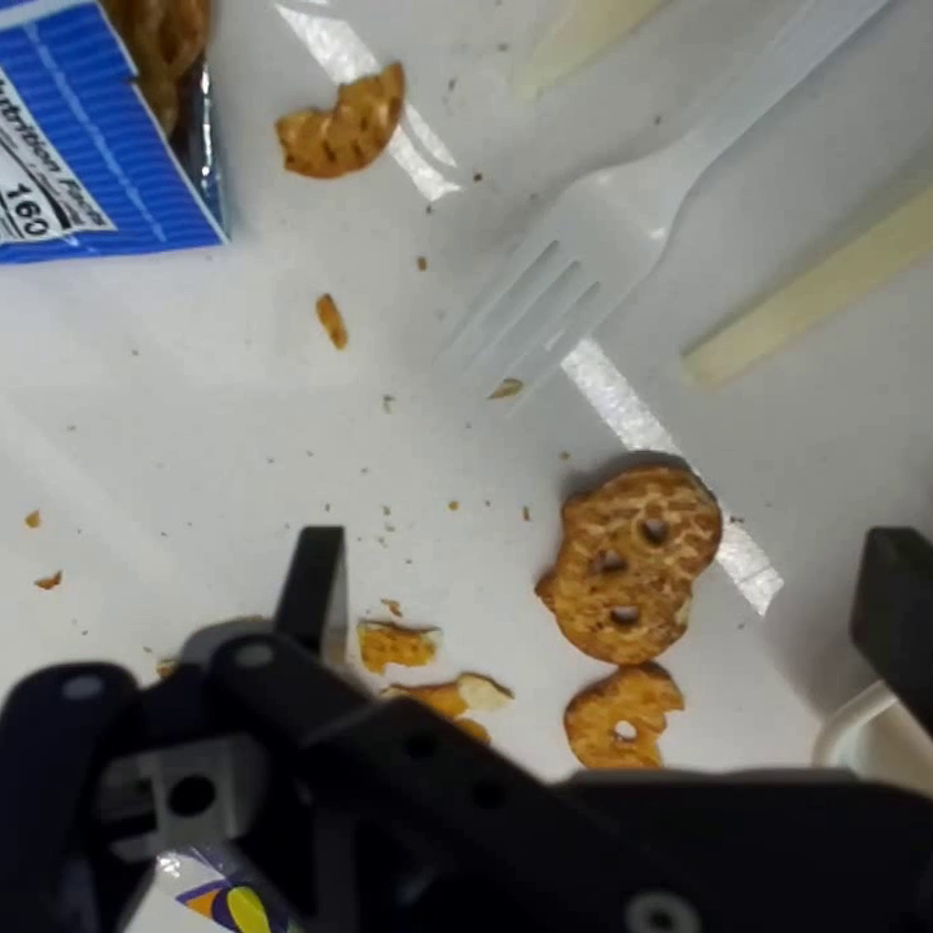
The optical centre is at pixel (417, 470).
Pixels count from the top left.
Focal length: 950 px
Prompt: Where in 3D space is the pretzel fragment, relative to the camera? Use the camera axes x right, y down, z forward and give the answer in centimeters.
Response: (-1.6, -7.6, 21.0)

